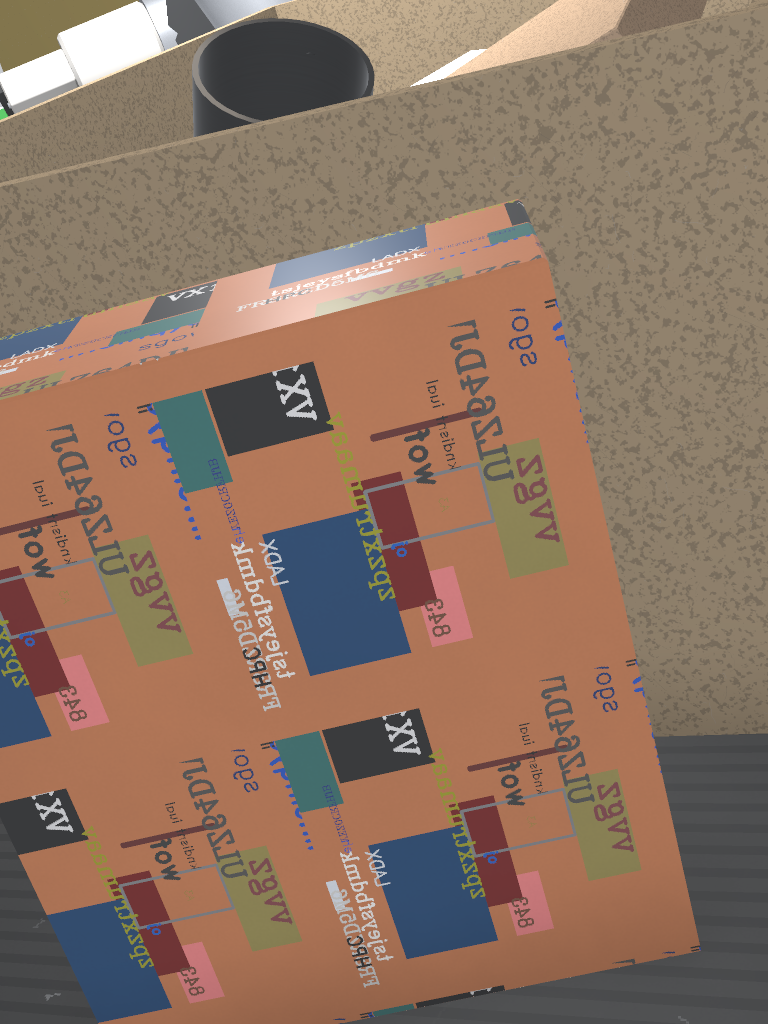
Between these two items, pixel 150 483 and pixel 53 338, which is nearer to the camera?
pixel 150 483

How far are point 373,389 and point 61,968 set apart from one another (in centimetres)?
23.6

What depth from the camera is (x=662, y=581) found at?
41.9 centimetres

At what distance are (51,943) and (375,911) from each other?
13.8 centimetres

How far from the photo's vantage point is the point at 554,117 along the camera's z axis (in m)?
0.362

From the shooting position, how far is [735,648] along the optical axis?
1.386 feet

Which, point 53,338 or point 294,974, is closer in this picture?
point 53,338

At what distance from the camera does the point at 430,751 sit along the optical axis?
1.089 feet

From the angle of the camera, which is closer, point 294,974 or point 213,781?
point 213,781

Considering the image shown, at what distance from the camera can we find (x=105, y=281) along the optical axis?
430 millimetres

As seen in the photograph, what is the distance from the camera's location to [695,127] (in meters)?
0.352

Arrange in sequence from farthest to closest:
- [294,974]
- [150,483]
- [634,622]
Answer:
[634,622]
[294,974]
[150,483]

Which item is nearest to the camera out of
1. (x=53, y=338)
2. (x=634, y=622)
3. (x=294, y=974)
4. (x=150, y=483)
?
(x=150, y=483)

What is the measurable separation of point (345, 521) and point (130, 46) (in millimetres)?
919

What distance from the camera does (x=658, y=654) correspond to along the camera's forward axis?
432 millimetres

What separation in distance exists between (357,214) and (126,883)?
197 mm

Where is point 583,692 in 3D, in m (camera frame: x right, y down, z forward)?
(0.048, 0.044, 0.325)

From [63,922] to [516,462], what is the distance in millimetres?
174

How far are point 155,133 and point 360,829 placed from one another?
0.571 m

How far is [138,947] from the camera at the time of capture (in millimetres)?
358

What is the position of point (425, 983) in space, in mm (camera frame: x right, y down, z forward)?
(11, 127, 363)

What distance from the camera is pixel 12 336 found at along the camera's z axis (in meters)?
0.348

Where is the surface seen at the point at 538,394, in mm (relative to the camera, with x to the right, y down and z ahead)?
(34, -26, 293)
